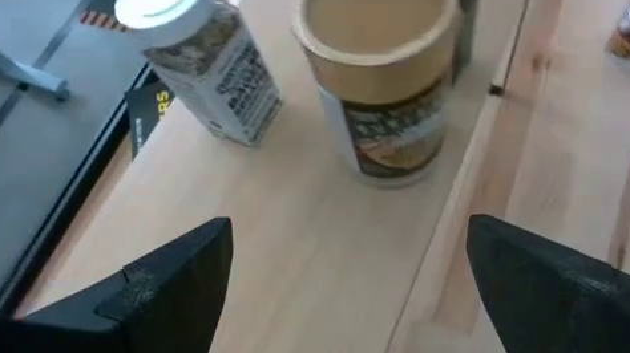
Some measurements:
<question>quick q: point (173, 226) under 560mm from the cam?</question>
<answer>Yes.</answer>
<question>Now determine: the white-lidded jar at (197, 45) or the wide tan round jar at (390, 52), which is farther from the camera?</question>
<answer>The white-lidded jar sits farther back.</answer>
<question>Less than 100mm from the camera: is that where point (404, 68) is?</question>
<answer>No.</answer>
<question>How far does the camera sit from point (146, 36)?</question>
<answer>It's about 183mm away.</answer>
